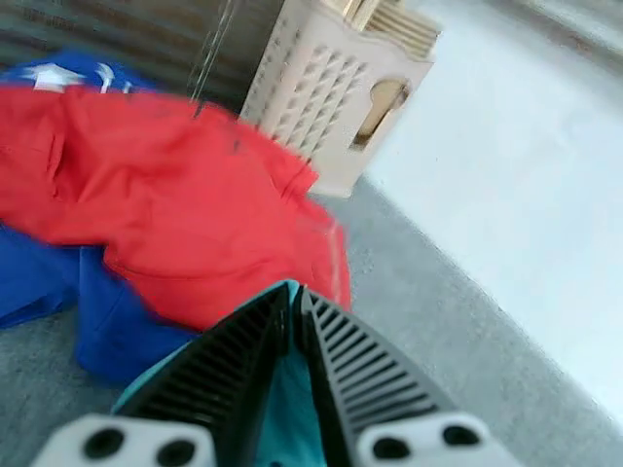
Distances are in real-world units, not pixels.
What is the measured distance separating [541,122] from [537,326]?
0.215 metres

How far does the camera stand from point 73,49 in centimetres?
38.9

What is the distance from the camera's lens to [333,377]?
92 millimetres

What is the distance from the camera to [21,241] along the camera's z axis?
20.8cm

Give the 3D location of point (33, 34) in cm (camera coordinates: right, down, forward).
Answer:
(-22.2, -16.0, 36.2)

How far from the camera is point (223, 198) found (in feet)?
0.940

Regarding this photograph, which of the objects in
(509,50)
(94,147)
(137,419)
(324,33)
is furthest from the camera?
(509,50)

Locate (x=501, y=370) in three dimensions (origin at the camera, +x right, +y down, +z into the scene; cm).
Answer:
(17.4, 12.4, 39.2)

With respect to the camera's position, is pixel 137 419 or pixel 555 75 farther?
pixel 555 75

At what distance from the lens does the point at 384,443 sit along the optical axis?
7.3cm

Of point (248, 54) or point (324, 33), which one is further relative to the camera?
point (248, 54)

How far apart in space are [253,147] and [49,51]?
193mm

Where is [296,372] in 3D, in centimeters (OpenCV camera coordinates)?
(-0.2, 4.1, 12.5)

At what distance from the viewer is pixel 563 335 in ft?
1.477

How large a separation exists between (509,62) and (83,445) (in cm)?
54.0

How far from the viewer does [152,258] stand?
231mm

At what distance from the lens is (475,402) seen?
0.336 m

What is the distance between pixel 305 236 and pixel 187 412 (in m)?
0.267

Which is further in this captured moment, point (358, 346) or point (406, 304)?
point (406, 304)

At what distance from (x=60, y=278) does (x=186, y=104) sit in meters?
0.200

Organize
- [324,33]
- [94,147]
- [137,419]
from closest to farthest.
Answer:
[137,419] → [94,147] → [324,33]

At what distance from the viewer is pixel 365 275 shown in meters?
0.396

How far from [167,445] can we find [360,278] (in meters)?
0.325
